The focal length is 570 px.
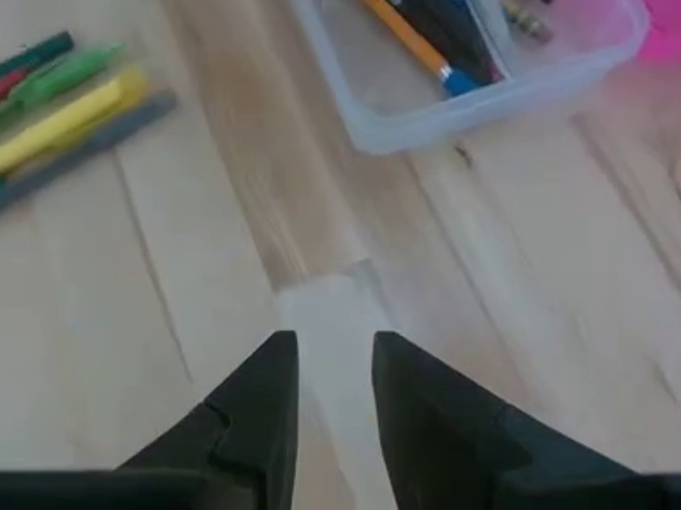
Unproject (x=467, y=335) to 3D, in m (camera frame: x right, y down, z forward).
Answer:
(0.051, 0.033, 0.238)

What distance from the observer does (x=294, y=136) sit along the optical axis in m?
0.263

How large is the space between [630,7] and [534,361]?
153 mm

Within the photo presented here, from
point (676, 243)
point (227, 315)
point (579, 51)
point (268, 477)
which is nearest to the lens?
point (268, 477)

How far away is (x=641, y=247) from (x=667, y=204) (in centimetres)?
2.4

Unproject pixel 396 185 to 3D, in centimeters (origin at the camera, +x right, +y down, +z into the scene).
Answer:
(2.4, -3.1, 25.8)

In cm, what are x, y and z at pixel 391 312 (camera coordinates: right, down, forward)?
(2.0, 2.4, 23.9)

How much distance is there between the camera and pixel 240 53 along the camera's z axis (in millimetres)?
276

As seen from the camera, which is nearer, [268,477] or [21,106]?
[268,477]

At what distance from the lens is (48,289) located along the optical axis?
0.233 metres

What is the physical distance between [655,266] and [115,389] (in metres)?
0.229

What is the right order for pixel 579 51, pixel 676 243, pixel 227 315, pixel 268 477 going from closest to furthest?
pixel 268 477
pixel 227 315
pixel 676 243
pixel 579 51

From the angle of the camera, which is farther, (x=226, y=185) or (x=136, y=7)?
(x=136, y=7)

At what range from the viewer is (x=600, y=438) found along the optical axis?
0.229m

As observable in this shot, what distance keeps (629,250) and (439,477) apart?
0.696ft

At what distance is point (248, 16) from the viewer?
283mm

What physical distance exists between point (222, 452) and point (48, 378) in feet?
0.641

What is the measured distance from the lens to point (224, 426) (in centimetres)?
6.6

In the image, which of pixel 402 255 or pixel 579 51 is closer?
pixel 402 255

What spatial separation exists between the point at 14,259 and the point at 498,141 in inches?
8.76

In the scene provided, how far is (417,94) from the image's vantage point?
0.887 ft

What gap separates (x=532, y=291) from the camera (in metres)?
0.246

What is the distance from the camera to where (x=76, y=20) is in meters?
0.278
